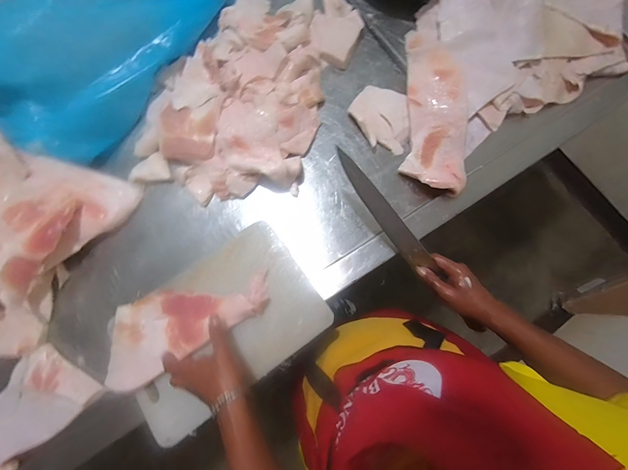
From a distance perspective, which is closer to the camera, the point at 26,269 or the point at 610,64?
the point at 26,269

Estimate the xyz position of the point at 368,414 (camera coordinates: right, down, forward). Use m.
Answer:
(0.055, 0.179, 0.266)

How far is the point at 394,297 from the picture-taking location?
4.156ft

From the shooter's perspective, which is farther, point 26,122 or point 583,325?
point 583,325

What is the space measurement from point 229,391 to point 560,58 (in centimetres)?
90.1

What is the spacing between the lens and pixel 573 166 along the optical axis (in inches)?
50.47

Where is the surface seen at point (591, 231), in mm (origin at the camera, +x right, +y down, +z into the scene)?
(1372, -17, 1326)

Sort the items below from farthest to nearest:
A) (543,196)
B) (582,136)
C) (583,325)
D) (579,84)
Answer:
(543,196), (582,136), (583,325), (579,84)

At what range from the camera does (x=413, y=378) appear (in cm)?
31.7

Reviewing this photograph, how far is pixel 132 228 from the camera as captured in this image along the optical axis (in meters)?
0.531

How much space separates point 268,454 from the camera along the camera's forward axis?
1.131 ft

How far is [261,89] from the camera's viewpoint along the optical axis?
0.526 metres

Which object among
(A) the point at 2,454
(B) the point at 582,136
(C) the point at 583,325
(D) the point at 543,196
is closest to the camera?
(A) the point at 2,454

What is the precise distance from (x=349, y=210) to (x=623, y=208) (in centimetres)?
151.0

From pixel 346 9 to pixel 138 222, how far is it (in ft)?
2.191

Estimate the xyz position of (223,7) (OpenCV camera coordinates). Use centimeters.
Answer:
(-20.3, -51.0, 59.9)

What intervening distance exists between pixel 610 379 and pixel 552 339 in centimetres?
6.4

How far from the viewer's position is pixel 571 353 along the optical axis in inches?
14.06

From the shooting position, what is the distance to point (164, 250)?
0.524 metres

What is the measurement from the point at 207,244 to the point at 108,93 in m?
0.349

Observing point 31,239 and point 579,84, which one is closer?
point 31,239

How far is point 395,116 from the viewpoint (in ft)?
1.818

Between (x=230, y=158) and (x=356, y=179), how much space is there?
25.6 cm
